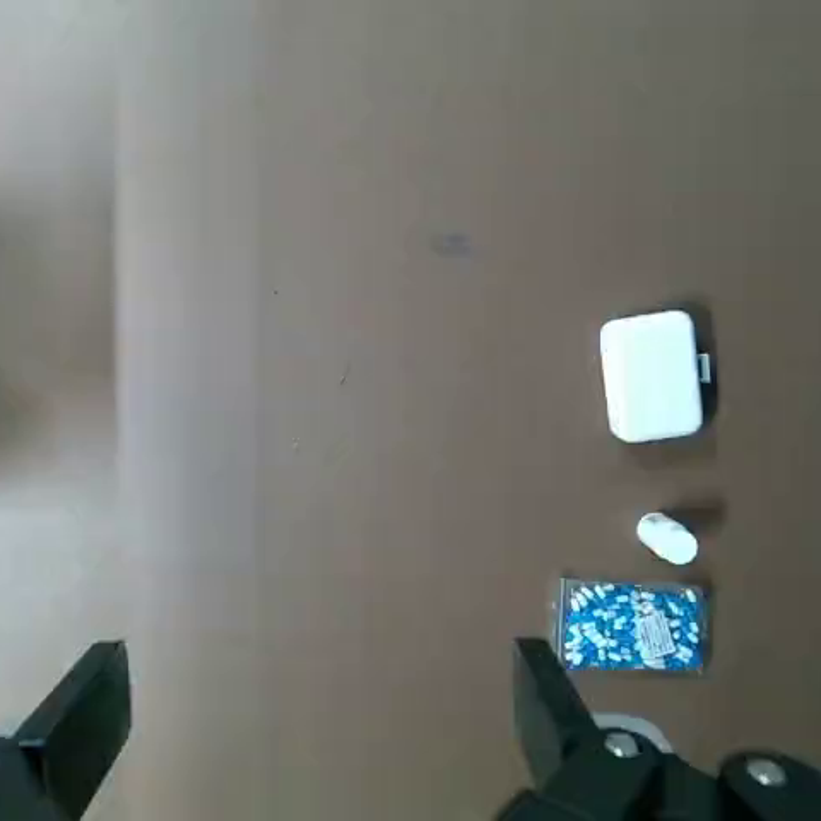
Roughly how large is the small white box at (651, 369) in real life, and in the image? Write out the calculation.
Physical span ≈ 10.8 cm
Opposite edges: (645, 315), (660, 439)
Span in the image = sqrt((660 - 645)^2 + (439 - 315)^2) = 125 px
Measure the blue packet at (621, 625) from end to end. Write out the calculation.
Physical span ≈ 14.0 cm
Opposite edges: (557, 623), (707, 628)
Span in the image = sqrt((707 - 557)^2 + (628 - 623)^2) = 150 px
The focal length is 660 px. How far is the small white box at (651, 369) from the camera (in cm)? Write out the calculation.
Distance = focal length * physical span / span in the image = 660 * 10.8 / 125 = 57.0 cm
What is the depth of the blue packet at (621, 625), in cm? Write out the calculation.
Distance = focal length * physical span / span in the image = 660 * 14.0 / 150 = 61.6 cm
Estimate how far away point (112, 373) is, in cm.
61.4
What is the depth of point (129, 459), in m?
0.623
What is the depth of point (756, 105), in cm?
57.2
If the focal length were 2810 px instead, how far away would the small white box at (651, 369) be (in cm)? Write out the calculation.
Distance = focal length * physical span / span in the image = 2810 * 10.8 / 125 = 242.8 cm
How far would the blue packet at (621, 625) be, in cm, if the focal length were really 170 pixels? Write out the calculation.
Distance = focal length * physical span / span in the image = 170 * 14.0 / 150 = 15.9 cm
